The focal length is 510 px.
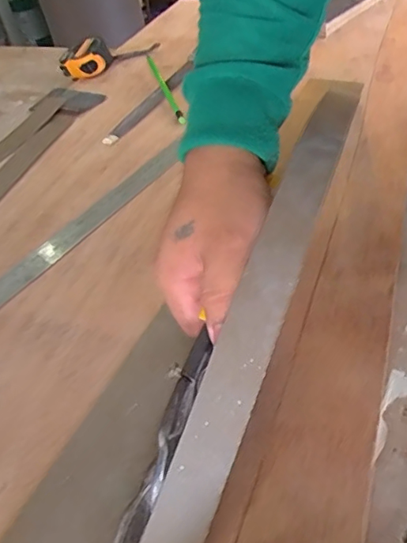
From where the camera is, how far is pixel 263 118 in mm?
314

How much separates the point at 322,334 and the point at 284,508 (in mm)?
109

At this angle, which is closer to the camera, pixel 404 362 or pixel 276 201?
pixel 276 201

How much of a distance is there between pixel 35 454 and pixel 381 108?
46.1cm

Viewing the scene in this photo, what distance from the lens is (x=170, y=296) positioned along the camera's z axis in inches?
12.65

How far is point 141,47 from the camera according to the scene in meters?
0.769

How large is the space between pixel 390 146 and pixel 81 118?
14.24 inches

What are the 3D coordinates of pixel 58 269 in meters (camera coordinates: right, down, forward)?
(-0.117, -0.004, 0.433)

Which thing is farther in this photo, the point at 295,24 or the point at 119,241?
the point at 119,241

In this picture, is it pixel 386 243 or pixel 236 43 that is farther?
pixel 386 243

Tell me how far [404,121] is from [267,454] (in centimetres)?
38.0

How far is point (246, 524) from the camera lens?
27.7cm

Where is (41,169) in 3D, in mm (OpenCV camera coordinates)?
(-169, -109, 546)

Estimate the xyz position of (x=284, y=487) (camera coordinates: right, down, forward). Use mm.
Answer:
(44, 113, 286)

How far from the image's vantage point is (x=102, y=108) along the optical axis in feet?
2.056

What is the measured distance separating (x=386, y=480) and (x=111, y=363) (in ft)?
0.600

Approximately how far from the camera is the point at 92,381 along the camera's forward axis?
0.351 metres

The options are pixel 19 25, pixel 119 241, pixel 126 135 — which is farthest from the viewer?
pixel 19 25

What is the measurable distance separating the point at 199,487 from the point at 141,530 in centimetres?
3.4

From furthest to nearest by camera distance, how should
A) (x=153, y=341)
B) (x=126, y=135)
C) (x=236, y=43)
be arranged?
(x=126, y=135)
(x=153, y=341)
(x=236, y=43)

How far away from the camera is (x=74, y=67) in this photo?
0.685 m

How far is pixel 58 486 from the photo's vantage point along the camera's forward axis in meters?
0.305

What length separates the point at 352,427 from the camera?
0.985 feet
